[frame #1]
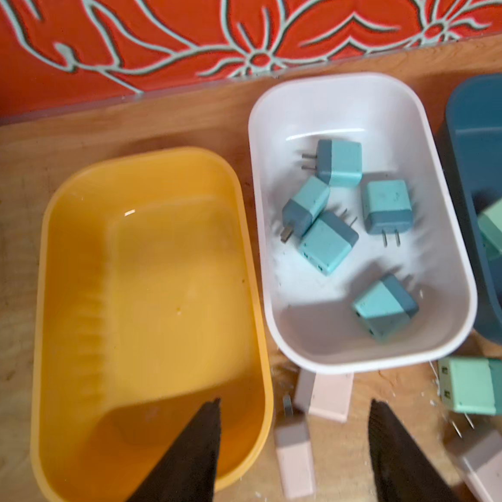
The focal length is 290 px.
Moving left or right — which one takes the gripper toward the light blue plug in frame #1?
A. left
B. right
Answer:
B
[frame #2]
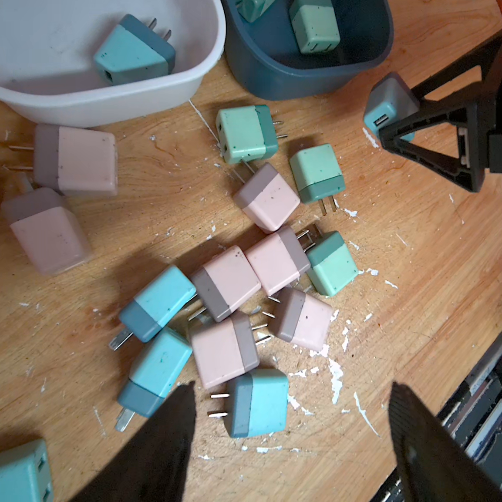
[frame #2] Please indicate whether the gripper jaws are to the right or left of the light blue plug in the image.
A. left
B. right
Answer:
B
